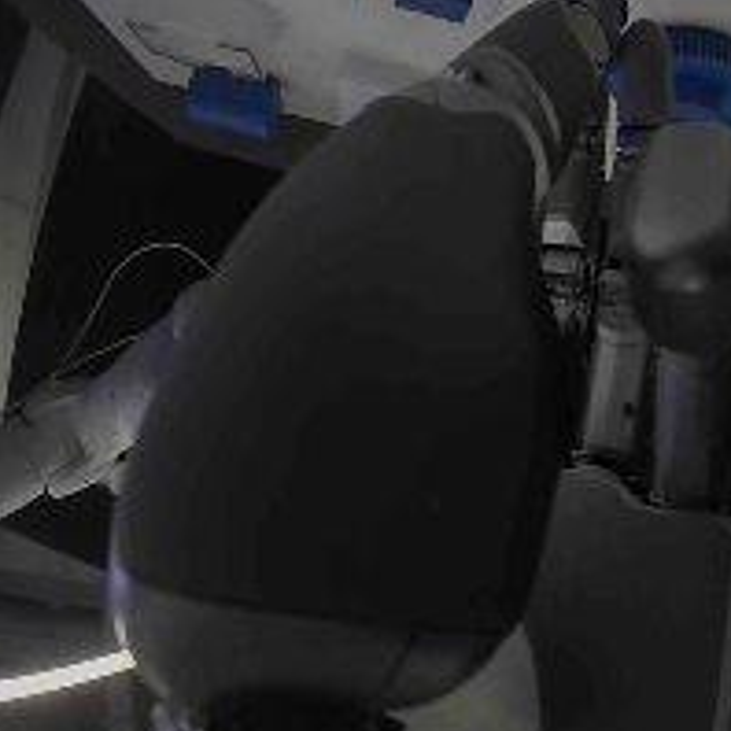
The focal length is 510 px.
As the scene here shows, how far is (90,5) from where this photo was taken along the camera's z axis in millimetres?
258

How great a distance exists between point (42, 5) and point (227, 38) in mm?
215

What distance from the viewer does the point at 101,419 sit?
62.0 cm

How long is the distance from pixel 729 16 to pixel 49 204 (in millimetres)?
1814

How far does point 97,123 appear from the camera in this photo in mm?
1458

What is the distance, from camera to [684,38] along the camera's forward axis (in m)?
0.13

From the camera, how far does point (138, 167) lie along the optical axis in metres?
1.39

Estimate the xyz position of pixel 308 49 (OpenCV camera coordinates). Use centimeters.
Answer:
(-3.5, -13.2, 25.1)

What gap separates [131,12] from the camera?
20.9 centimetres

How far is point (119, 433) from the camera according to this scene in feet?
2.01

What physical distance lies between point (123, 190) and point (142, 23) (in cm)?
137.9

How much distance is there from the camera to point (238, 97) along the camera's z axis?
0.999 ft

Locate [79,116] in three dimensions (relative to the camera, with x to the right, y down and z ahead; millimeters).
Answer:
(-970, -573, 1474)

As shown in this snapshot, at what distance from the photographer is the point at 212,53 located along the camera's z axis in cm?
23.0

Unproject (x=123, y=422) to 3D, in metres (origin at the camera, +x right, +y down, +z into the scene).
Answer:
(-0.287, 0.067, 0.593)
